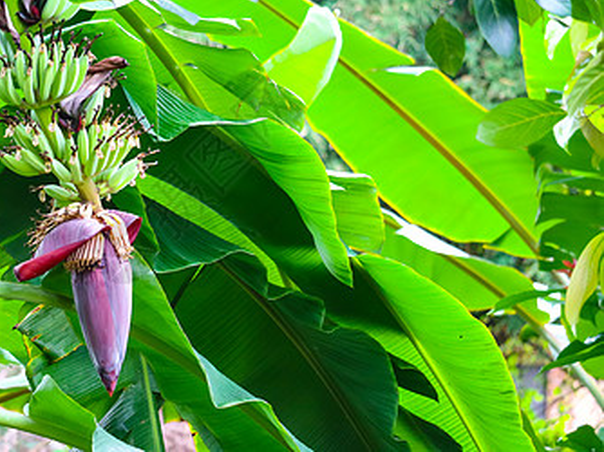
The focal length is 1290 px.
Given the spot at (405, 297) and the bunch of green bananas at (71, 150), return the one closer to the camera.
The bunch of green bananas at (71, 150)
i need the depth for the spot at (221, 355)
2.91 m
If I'm looking through this camera, how far away is the unripe banana at (69, 71)?
2.26 m
Is it the case that the spot at (346, 295) is closer to the camera than the spot at (114, 344)?
No
